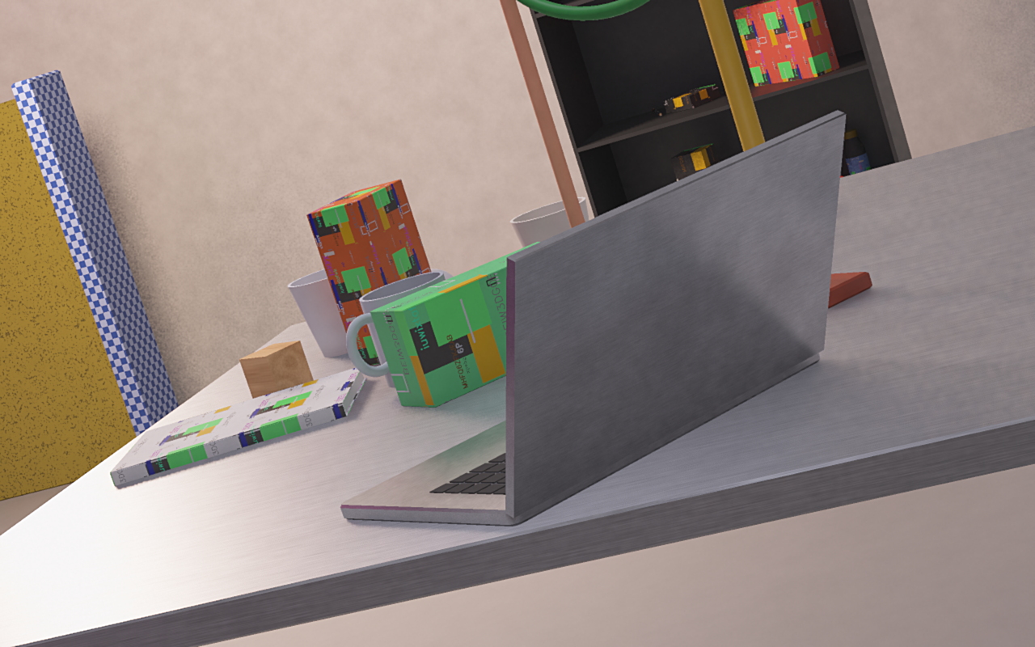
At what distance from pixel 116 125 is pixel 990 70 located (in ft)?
7.630

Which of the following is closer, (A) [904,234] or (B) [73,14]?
(A) [904,234]

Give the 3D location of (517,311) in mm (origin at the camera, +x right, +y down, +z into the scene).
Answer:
(0, -7, 1329)

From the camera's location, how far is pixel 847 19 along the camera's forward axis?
4264 mm

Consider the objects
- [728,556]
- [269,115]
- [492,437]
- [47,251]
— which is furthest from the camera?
[269,115]

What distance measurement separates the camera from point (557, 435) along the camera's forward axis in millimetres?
1407

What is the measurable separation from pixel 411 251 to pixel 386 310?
320mm

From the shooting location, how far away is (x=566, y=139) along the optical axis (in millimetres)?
5536

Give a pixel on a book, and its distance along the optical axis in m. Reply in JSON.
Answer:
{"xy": [240, 425], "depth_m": 1.997}

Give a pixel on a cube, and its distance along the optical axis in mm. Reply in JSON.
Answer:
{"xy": [276, 368], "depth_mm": 2142}

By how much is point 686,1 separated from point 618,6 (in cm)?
249.8

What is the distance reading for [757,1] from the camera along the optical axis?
429.4 cm

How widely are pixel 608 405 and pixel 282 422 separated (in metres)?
0.594

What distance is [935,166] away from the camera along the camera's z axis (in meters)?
2.272

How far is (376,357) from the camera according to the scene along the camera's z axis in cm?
216.4

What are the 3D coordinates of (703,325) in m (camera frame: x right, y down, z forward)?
(0.129, 0.001, 1.474)

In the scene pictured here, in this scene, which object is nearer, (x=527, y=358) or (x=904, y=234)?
(x=527, y=358)

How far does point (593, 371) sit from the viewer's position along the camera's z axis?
140.7 centimetres

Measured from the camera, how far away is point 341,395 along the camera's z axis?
198.4 centimetres
